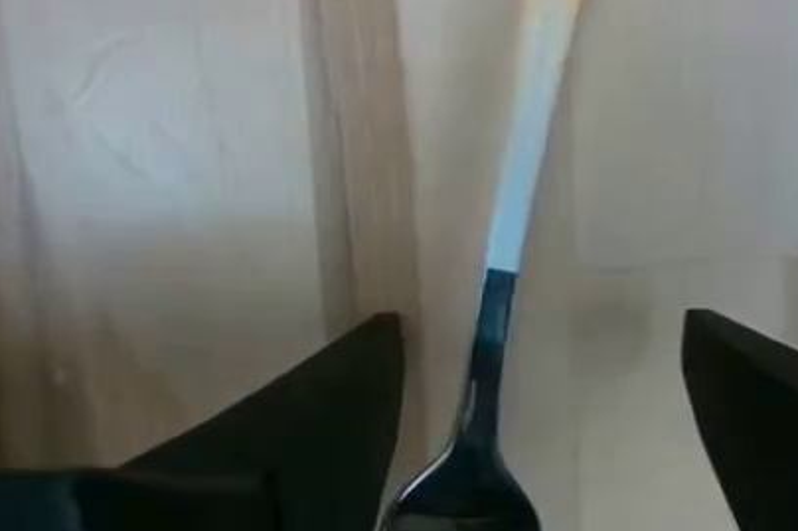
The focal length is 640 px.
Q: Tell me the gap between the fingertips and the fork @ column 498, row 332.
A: about 0.7cm
